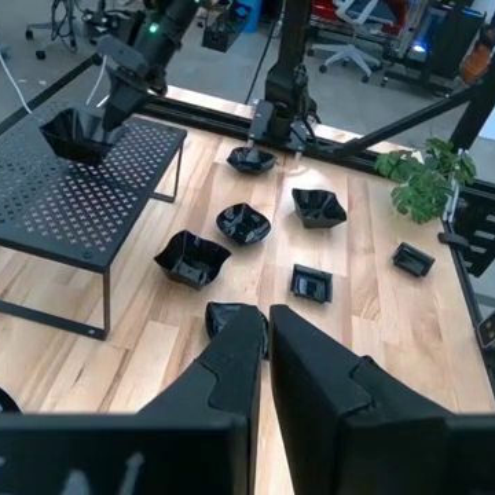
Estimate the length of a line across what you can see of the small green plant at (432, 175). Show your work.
Real size ≈ 16.8 cm
Opposite edges: (391, 194), (471, 159)
Apparent size = sqrt((471 - 391)^2 + (194 - 159)^2) = 87 px
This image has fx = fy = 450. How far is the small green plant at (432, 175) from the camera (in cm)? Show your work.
Distance = focal length * real size / apparent size = 450 * 16.8 / 87 = 86.9 cm
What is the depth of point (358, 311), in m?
0.66
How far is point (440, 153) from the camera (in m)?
0.83
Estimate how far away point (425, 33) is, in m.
3.62
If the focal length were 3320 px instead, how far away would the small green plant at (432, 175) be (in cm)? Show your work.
Distance = focal length * real size / apparent size = 3320 * 16.8 / 87 = 641.1 cm
